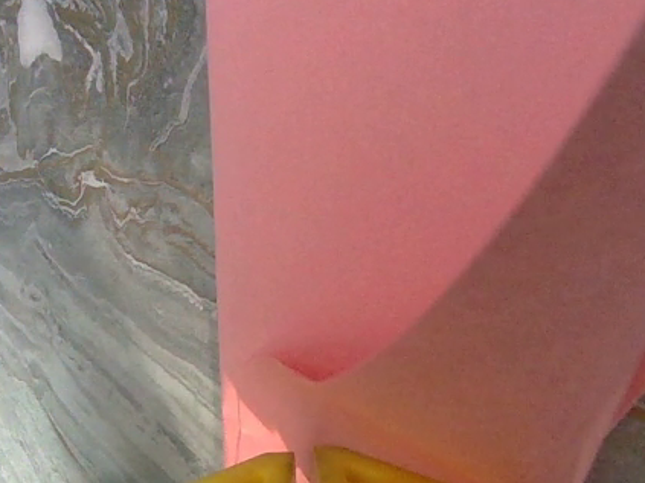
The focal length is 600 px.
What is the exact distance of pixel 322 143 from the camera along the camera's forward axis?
7.9 centimetres

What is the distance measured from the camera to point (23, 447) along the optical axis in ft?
0.643

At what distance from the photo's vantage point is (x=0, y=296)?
0.594 ft

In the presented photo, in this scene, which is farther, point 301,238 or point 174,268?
point 174,268

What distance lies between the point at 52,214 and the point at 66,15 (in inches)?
1.88

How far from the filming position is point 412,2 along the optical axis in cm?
6.7

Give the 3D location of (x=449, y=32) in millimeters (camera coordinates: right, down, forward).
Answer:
(14, -23, 65)

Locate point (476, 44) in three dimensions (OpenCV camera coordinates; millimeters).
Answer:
(16, -21, 63)

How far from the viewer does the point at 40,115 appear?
138 millimetres

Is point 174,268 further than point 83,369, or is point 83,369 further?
point 83,369

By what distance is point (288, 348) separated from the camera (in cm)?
9.2

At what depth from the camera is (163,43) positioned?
0.101 metres

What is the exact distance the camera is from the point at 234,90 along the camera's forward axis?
0.294 ft

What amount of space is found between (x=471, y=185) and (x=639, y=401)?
28mm

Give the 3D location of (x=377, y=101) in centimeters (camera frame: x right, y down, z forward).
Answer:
(0.7, -1.7, 7.2)

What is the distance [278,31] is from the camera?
0.081m

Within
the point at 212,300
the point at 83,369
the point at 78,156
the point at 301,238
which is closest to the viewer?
the point at 301,238

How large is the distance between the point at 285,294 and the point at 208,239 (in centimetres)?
2.1

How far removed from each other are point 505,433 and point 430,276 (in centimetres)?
2.0

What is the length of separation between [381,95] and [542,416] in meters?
0.041

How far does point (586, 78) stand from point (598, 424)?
0.035 m

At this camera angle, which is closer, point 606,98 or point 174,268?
point 606,98

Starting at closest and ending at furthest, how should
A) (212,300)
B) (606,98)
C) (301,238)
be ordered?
(606,98), (301,238), (212,300)
